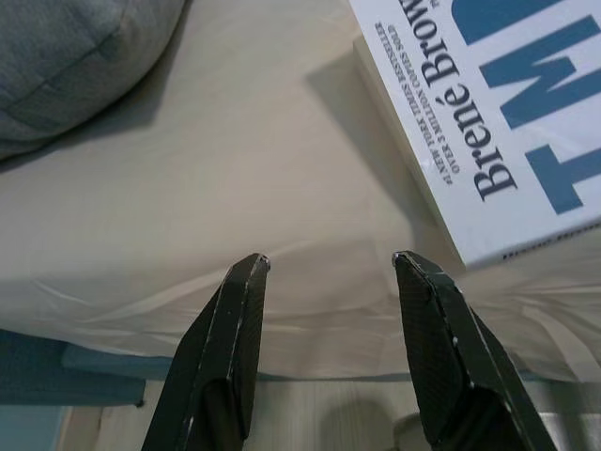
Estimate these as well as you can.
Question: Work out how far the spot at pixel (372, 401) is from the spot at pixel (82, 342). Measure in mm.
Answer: approximately 358 mm

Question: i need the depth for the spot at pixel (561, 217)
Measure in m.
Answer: approximately 0.135 m

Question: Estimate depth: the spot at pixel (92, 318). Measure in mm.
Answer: approximately 293 mm

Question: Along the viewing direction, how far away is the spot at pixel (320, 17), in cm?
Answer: approximately 25.7 cm

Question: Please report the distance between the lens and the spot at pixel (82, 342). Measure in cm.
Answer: approximately 36.9 cm

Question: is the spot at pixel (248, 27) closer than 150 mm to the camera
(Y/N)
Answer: N

